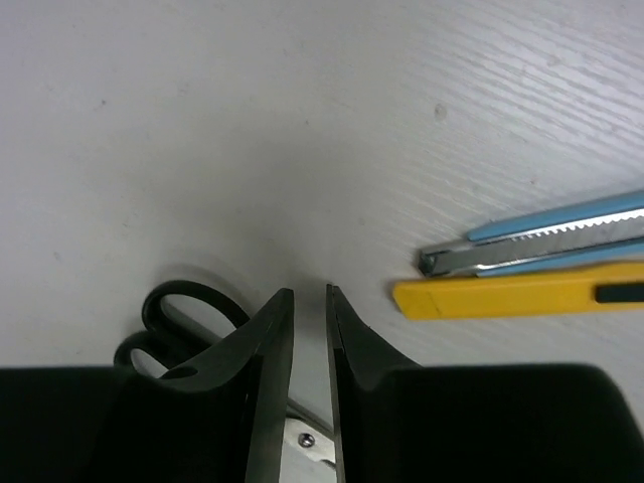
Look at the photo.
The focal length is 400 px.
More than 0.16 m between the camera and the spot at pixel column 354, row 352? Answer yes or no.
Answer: no
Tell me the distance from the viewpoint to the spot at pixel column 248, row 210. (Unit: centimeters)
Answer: about 14.8 cm
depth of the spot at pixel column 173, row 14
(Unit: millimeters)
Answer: about 133 mm
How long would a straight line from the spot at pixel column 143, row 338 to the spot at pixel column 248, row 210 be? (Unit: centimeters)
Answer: about 7.2 cm
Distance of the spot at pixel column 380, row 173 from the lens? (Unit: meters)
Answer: about 0.136 m
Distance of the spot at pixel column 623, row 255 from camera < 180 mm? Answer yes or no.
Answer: yes
